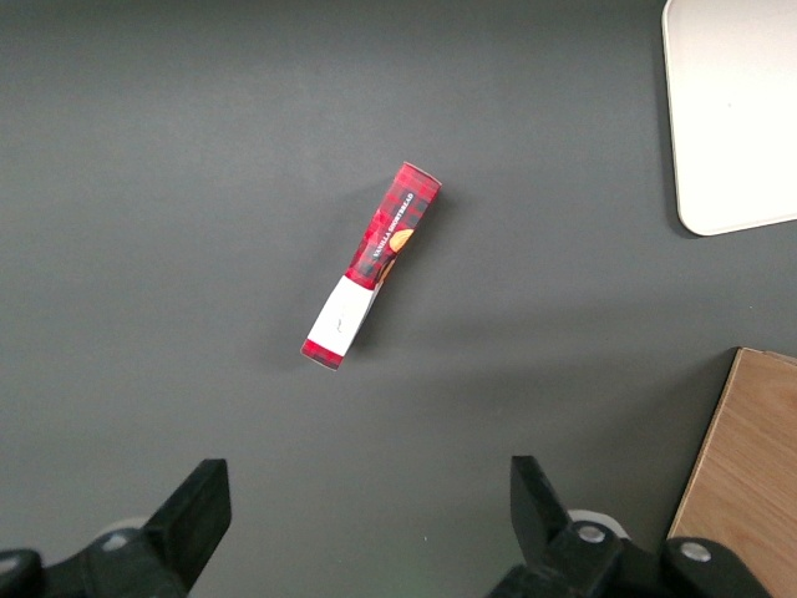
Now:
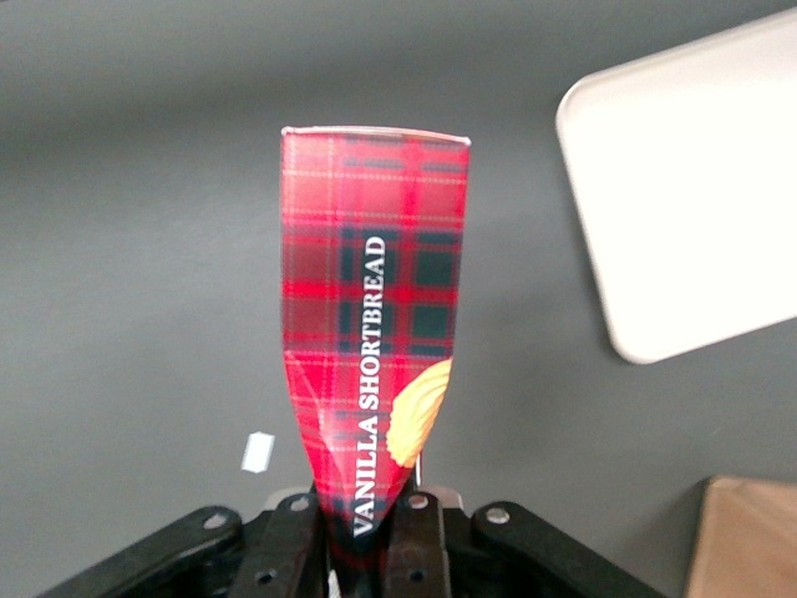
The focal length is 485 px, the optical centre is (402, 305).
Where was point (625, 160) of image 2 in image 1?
[715, 57]
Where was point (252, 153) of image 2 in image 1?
[403, 18]
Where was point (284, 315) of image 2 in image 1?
moved
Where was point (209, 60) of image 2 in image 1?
out of view
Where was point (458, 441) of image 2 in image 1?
[537, 286]
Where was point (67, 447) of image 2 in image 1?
[220, 251]
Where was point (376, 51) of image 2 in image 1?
out of view
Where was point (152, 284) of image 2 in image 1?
[306, 121]
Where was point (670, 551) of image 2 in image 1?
[697, 404]
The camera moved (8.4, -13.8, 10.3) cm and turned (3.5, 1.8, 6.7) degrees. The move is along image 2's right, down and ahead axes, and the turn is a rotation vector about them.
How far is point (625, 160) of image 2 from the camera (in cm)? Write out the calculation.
Same point in image 1: (715, 57)
Lens distortion: small
With the camera's turn undone = (715, 57) rotated by (-3.5, -1.8, -6.7) degrees = (657, 65)
Disparity in y = 65 - 160 = -95 px
Pixels from centre = 65 - 305 = -240 px
Depth = (focal length * move down - pixels from centre * move ahead) / disparity = (485 * (-13.8) - (-240) * 10.3) / (-95) = (-6693 - (-2472)) / (-95) = -4221 / (-95) = 44.4 cm
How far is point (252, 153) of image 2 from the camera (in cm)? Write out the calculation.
Same point in image 1: (403, 18)
Lens distortion: small
With the camera's turn undone = (403, 18) rotated by (-3.5, -1.8, -6.7) degrees = (357, 59)
Disparity in x = 357 - 252 = 105 px
Pixels from centre = 357 - 402 = -45 px
Depth = (focal length * move right - pixels from centre * move ahead) / disparity = (485 * 8.4 - (-45) * 10.3) / 105 = (4074 - (-463.5)) / 105 = 4537.5 / 105 = 43.2 cm
